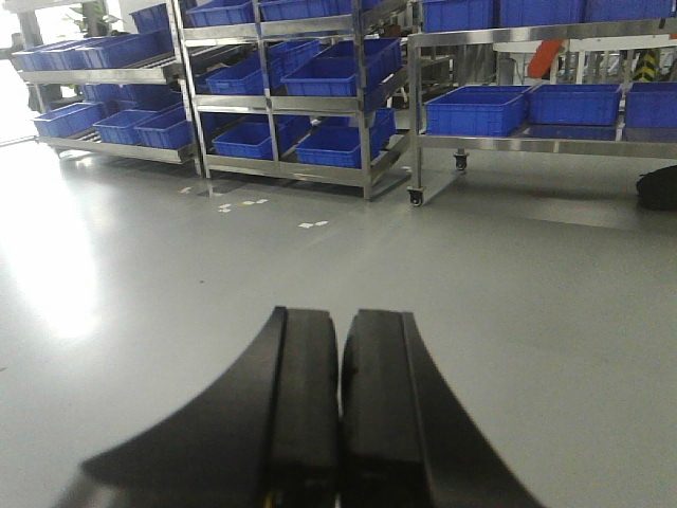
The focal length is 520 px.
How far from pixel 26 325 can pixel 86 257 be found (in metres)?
0.56

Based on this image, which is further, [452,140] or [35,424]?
[452,140]

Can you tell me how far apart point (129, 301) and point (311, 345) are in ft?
6.64

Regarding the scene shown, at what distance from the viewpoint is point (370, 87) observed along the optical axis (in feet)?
8.92

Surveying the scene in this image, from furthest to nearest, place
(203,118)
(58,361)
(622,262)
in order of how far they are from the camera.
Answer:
1. (203,118)
2. (622,262)
3. (58,361)

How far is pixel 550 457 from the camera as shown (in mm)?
1152

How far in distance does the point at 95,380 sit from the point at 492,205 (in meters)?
1.90

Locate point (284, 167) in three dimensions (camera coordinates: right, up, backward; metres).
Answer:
(-0.268, 0.363, -3.019)

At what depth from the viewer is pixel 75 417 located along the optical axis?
1.39 meters

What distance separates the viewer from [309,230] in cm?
248.5

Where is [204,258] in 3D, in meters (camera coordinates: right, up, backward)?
(-0.547, -0.125, -2.268)

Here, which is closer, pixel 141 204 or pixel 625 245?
pixel 625 245

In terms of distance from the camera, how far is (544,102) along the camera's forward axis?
2597mm

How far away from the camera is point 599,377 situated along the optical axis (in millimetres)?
1381

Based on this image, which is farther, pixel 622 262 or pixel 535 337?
pixel 622 262

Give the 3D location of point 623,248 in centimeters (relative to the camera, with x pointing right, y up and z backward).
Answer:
(114.1, -7.0, -204.8)

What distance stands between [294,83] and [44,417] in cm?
196.2

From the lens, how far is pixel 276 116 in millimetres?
3007

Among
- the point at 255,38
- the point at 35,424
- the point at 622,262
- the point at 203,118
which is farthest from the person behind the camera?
the point at 203,118

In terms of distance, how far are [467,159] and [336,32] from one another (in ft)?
4.09

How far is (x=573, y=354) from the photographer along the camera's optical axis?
4.841 ft

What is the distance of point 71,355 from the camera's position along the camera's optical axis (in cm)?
166.9

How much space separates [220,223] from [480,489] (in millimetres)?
2656
